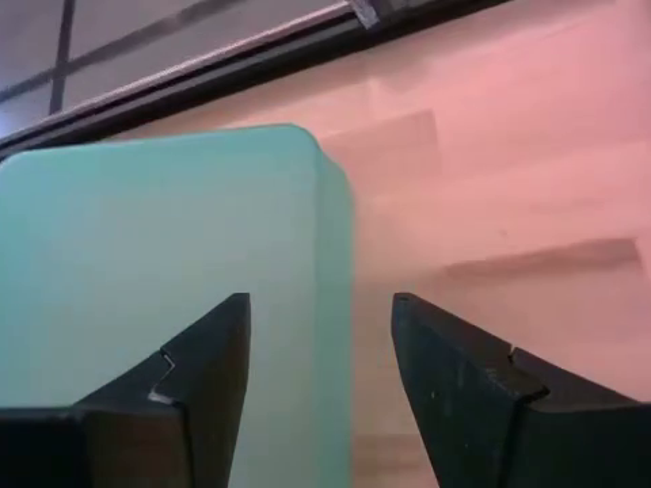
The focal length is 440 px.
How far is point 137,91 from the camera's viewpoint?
0.305m

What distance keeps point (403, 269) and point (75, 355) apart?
0.157m

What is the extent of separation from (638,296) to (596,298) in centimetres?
1.5

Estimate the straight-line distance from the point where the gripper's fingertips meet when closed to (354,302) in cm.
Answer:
12.4

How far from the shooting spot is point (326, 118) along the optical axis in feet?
0.876

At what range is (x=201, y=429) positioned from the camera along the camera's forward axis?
63mm

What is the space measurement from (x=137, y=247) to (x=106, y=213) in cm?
2.5

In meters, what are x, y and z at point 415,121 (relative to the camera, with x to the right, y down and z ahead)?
(0.049, -0.068, 0.249)

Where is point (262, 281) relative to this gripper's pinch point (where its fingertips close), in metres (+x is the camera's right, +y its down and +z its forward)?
(-0.027, -0.003, 0.069)

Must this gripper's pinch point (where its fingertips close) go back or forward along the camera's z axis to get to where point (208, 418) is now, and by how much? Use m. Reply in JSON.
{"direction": "back", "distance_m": 0.044}

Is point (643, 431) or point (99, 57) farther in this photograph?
point (99, 57)

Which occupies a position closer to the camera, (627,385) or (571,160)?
(627,385)

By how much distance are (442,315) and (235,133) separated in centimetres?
14.0

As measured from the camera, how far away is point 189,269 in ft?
0.603

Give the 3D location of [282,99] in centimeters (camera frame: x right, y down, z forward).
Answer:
(-2.8, -9.2, 28.1)

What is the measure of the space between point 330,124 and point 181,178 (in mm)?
105

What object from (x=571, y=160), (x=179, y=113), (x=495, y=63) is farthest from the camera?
(x=179, y=113)

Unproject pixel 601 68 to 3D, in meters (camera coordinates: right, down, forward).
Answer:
(0.134, -0.086, 0.226)

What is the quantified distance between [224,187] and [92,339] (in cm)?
8.6

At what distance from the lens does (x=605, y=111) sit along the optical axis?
22.0cm

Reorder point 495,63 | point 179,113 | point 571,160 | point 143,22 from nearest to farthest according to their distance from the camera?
point 571,160
point 495,63
point 179,113
point 143,22

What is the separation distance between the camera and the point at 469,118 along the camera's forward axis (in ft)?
0.785

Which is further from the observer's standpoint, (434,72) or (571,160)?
(434,72)

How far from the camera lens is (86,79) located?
164.1 centimetres

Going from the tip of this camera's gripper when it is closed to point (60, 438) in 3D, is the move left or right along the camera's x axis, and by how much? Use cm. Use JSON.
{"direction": "left", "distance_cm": 2.2}

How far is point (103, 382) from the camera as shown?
174 millimetres

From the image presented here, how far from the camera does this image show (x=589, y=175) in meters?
0.214
